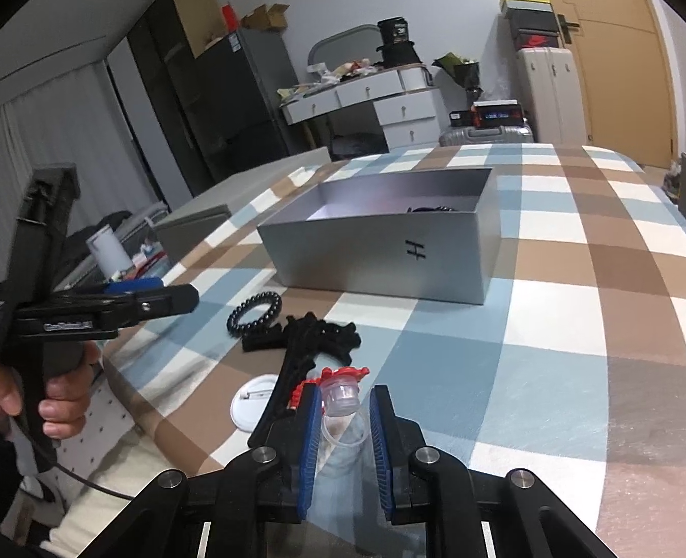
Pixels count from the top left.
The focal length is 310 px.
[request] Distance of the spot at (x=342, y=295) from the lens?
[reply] 24.6 cm
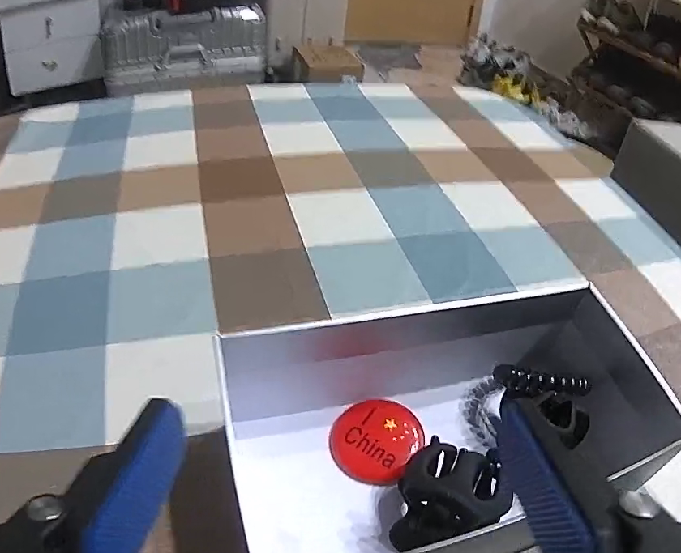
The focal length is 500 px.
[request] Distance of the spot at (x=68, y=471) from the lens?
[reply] 19.0 cm
